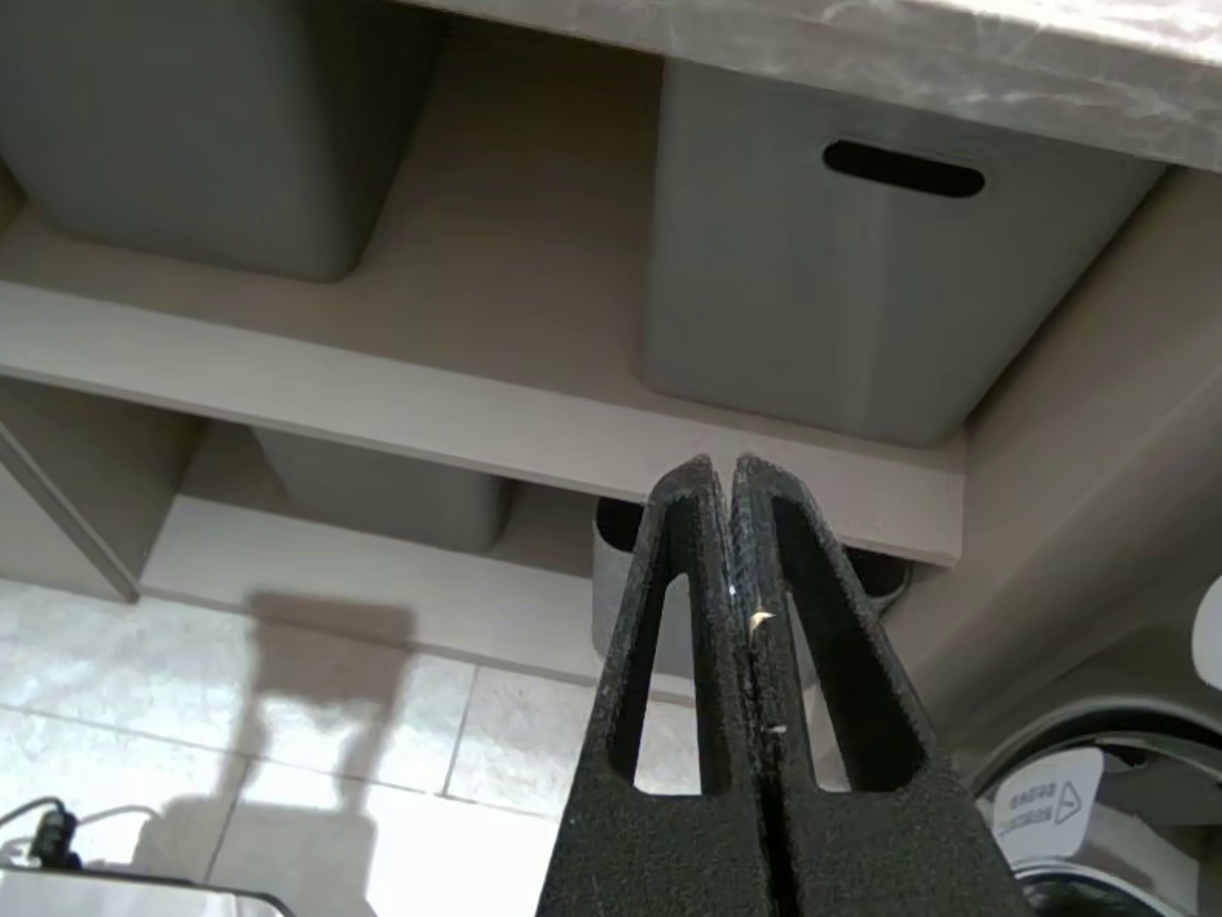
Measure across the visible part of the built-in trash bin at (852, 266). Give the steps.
True size ≈ 22.7 cm
Endpoints: (652, 224), (1051, 308)
Size in pixels = √((1051 − 652)² + (308 − 224)²) = 408 px
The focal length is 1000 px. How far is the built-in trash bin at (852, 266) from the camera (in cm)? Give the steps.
Distance = focal length × true size / size in pixels = 1000 × 22.7 / 408 = 55.6 cm
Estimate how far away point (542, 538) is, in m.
1.103
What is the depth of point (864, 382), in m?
0.645
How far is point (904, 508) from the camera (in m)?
0.706
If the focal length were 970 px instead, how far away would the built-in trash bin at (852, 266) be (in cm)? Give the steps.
Distance = focal length × true size / size in pixels = 970 × 22.7 / 408 = 54.0 cm
